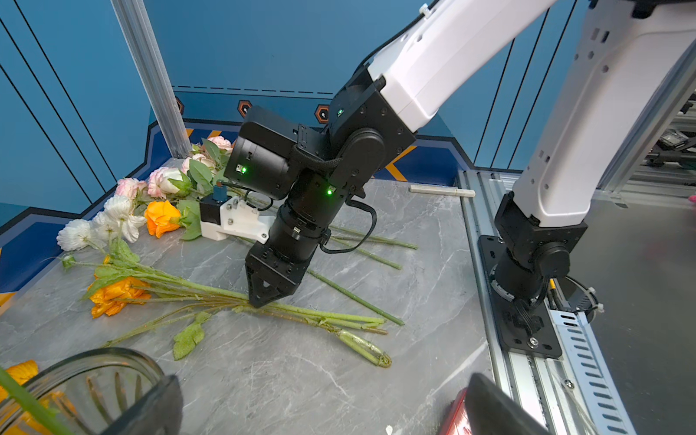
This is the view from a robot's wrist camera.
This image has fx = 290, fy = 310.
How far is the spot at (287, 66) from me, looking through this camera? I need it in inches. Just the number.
24.7
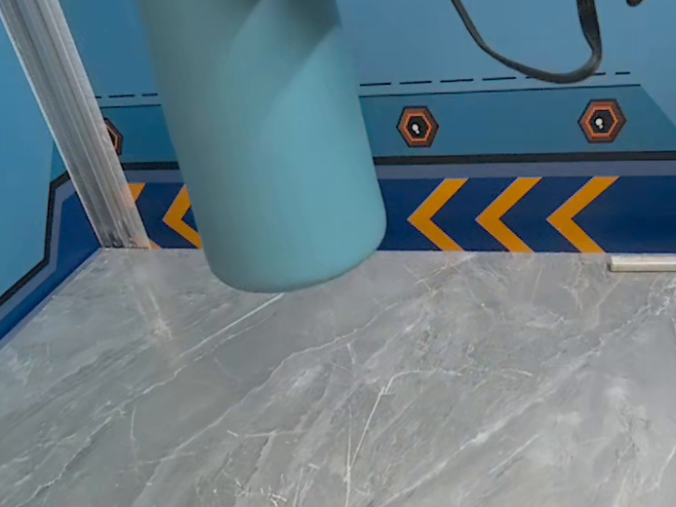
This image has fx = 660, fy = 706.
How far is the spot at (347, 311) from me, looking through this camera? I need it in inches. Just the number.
25.7
